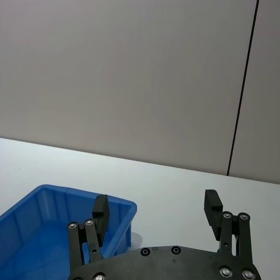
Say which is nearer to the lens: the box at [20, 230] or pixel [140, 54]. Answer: the box at [20, 230]
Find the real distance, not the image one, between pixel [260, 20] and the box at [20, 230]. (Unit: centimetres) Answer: about 54.4 centimetres
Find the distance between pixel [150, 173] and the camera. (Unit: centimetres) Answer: about 55.9 centimetres
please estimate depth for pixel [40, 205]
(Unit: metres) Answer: about 0.393 metres
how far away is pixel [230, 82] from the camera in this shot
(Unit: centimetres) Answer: about 47.2 centimetres
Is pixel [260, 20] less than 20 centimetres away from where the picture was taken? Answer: no
